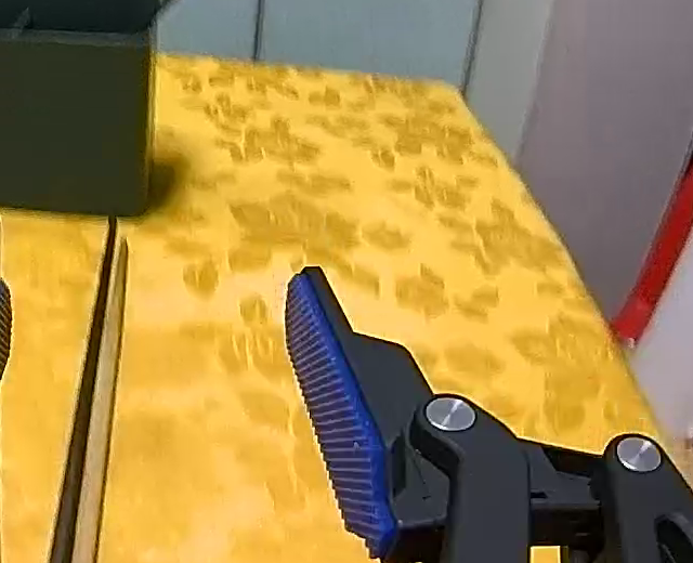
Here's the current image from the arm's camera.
* **yellow table position in the image:** (328, 193)
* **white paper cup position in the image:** No white paper cup in view
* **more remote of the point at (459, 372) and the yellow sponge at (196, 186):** Not in view
